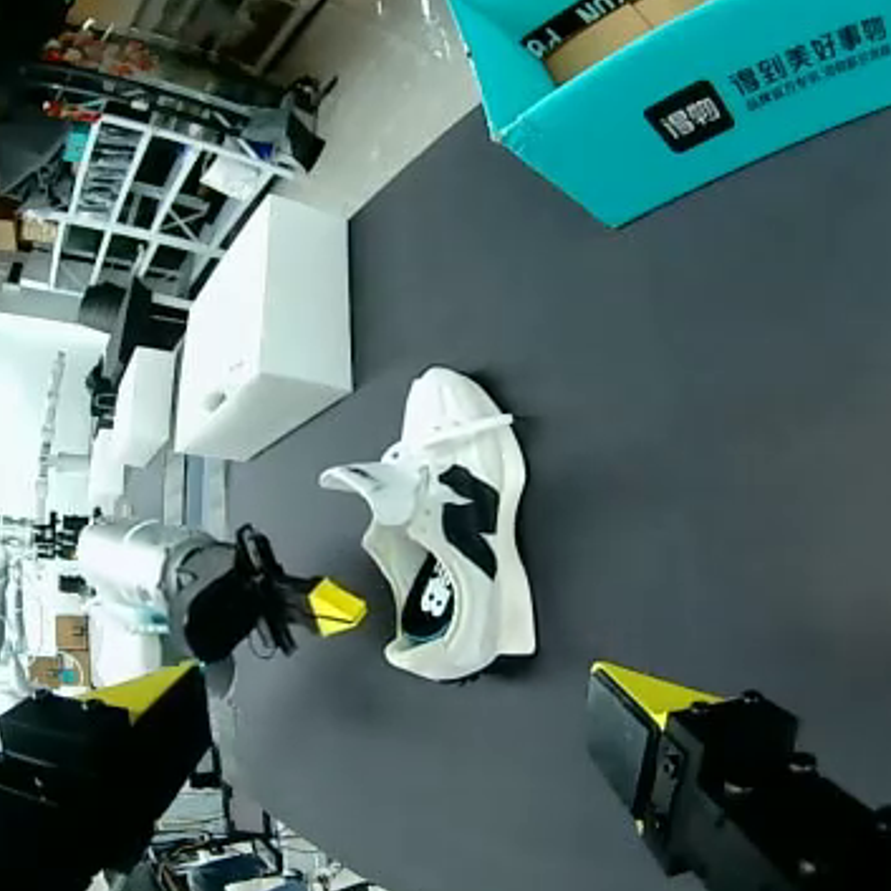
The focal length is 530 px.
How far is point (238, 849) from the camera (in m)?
2.280
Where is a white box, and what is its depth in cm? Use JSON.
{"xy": [268, 324], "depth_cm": 63.3}
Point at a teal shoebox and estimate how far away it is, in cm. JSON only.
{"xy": [672, 137], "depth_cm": 28.7}
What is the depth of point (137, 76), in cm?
222.2
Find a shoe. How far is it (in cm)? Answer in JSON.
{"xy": [442, 490], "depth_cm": 43.5}
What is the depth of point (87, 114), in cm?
223.5
